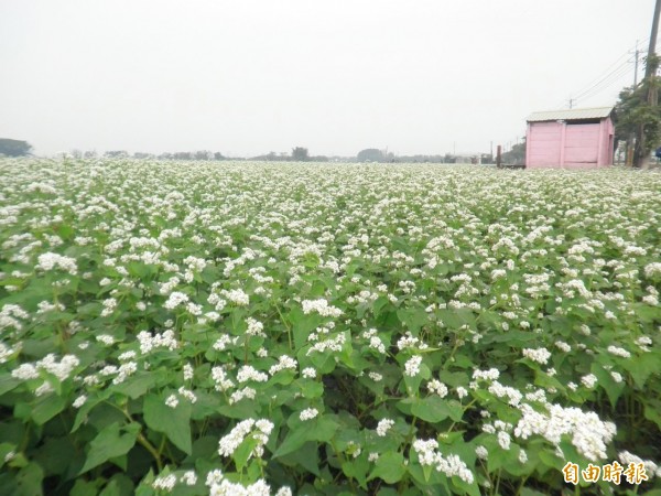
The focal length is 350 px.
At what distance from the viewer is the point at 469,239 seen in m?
5.52

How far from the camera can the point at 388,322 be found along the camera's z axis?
11.0ft

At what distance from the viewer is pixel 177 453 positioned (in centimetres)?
218

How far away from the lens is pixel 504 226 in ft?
22.8

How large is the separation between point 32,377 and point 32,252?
2095 mm

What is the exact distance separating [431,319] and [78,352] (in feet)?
9.52

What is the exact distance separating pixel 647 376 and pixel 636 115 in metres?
30.4

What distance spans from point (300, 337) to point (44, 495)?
1687 millimetres

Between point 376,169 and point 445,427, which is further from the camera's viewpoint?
point 376,169

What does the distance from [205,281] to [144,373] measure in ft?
6.47

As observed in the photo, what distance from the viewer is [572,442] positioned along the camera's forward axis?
1638mm

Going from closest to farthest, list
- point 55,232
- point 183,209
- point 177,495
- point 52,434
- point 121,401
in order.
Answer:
point 177,495, point 121,401, point 52,434, point 55,232, point 183,209

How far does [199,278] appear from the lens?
3.39 meters

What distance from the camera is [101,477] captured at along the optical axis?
1.94 meters

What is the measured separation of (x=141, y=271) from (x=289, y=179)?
11980 mm

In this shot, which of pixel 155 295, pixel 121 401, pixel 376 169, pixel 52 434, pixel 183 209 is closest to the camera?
pixel 121 401

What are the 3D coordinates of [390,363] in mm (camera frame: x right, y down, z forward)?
(575, 1102, 3314)

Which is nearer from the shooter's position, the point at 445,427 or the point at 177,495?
the point at 177,495

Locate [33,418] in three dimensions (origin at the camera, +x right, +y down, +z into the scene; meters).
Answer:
(-1.51, 0.87, 1.76)

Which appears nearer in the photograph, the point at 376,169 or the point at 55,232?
the point at 55,232

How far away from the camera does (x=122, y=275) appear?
11.0 ft

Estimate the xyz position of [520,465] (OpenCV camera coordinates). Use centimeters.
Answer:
(102, 117, 187)

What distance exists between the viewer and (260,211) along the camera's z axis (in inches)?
326
